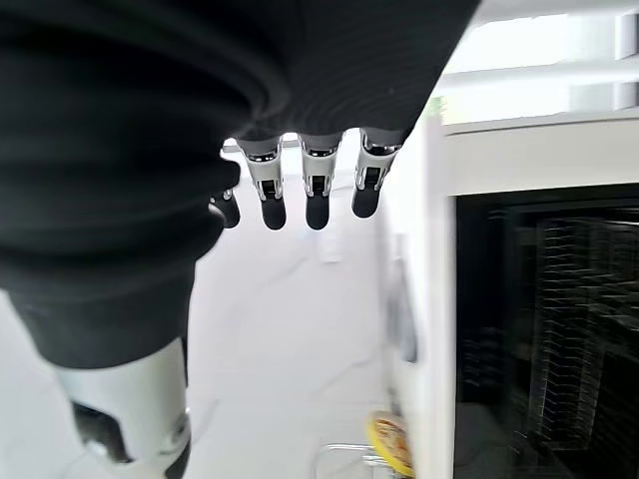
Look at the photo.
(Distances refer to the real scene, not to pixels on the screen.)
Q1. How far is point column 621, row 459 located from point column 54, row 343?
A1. roughly 80.2cm

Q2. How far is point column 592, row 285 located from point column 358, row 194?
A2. roughly 50.7cm

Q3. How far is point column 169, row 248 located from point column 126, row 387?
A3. roughly 3.0cm

